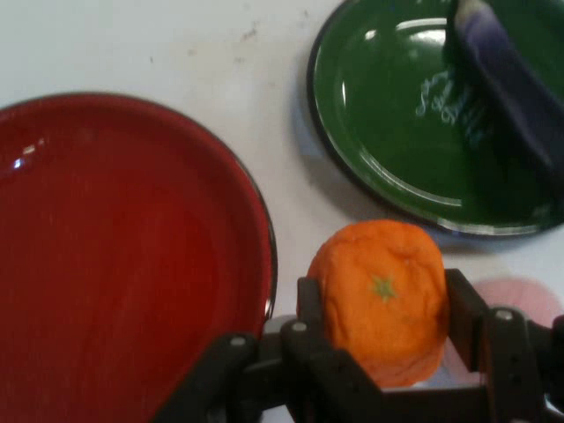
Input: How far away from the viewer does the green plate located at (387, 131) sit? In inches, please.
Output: About 15.1 inches
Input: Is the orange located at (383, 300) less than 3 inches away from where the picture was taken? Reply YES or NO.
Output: NO
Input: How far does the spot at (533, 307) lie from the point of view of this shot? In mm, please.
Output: About 280 millimetres
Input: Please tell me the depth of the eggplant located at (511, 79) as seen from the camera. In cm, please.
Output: About 36.1 centimetres
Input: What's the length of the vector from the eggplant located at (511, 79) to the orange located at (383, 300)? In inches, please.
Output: About 10.2 inches
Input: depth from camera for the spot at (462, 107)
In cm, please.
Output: About 39.2 centimetres
